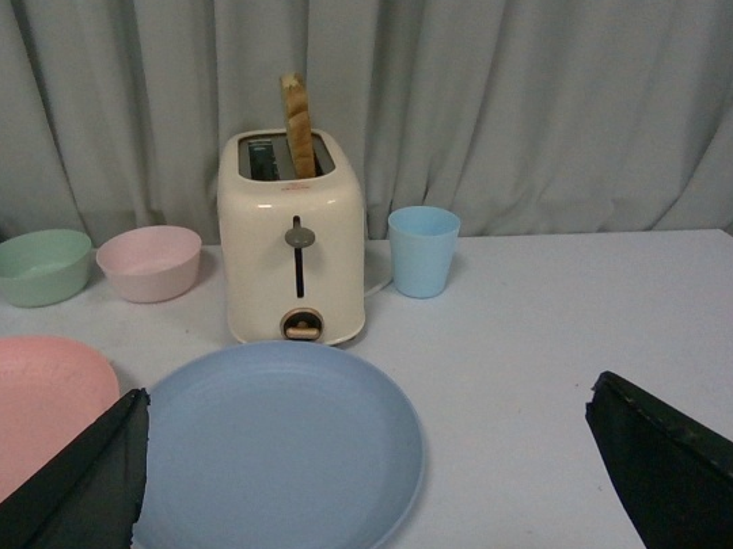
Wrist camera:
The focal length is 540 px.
Input: The toaster doesn't move. Which direction in the frame, up or down, does the blue plate at column 285, row 461 have to travel to reach it?
Options: down | up
Output: up
Input: Given a 30 cm finger opening, is the toaster too wide?
Options: Yes | No
Output: No
